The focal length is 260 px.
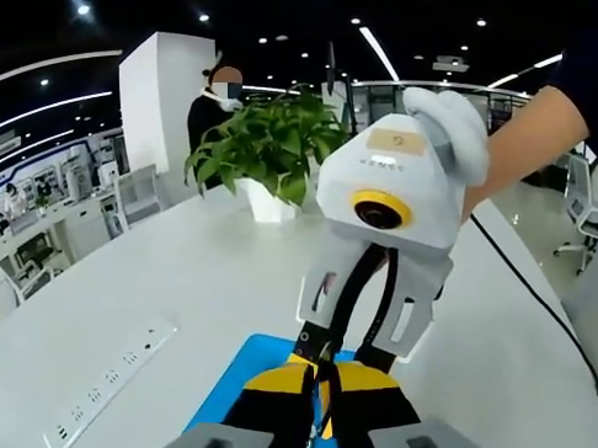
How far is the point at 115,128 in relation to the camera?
164.82 inches

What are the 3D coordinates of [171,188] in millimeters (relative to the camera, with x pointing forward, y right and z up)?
(2764, -1486, 430)

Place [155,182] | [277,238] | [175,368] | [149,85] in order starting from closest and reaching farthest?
1. [175,368]
2. [277,238]
3. [155,182]
4. [149,85]

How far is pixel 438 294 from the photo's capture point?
13.0cm

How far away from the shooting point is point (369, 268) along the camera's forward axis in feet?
0.508

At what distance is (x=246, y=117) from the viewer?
1.930 feet

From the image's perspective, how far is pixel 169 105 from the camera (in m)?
2.563

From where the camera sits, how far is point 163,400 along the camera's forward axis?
212mm

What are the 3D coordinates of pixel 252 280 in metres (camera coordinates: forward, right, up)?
(0.433, -0.080, -0.095)

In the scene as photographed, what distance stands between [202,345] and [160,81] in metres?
3.149

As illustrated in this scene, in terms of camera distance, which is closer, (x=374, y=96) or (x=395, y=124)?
(x=395, y=124)

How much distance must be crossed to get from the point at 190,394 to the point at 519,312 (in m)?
0.441

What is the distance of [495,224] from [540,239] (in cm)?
235.5

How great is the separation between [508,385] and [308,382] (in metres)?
0.249

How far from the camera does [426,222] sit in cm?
10.7

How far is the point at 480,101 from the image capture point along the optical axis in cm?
431.7

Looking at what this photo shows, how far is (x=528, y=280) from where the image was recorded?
0.999ft

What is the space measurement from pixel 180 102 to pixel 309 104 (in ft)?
9.326

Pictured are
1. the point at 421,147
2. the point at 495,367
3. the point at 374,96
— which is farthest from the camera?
the point at 374,96

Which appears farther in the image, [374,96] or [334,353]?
[374,96]

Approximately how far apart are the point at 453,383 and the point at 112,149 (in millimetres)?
6057

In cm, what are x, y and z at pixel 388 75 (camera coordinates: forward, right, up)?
(500.0, 194.4, 344.2)

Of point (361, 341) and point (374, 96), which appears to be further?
point (374, 96)
